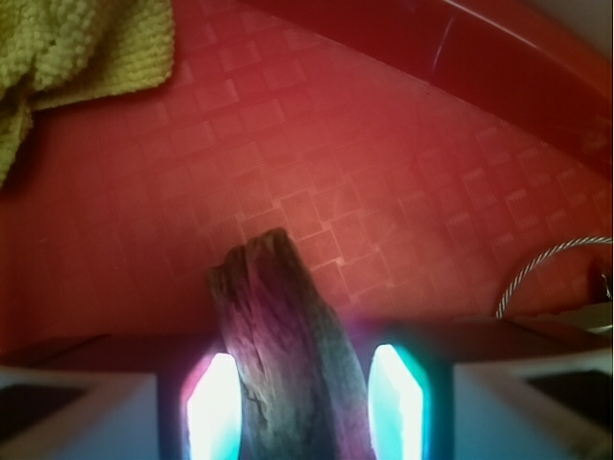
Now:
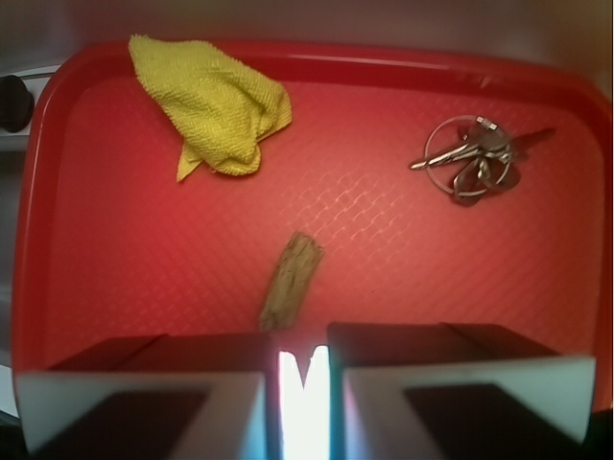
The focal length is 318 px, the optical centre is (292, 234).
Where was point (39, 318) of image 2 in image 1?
out of view
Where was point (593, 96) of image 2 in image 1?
out of view
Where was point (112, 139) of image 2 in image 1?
out of view
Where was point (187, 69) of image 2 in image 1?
out of view
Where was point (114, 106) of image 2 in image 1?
out of view
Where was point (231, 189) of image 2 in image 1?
out of view
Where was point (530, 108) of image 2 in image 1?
out of view
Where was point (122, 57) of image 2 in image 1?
out of view
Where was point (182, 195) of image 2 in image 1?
out of view
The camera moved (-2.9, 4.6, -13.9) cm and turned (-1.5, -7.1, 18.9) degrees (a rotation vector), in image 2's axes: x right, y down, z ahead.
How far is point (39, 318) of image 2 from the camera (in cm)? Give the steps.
In image 1: out of view, so can't triangulate
Depth by eye ≈ 21.3 cm
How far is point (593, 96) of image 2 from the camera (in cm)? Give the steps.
In image 1: out of view, so can't triangulate
Depth by eye ≈ 18.7 cm
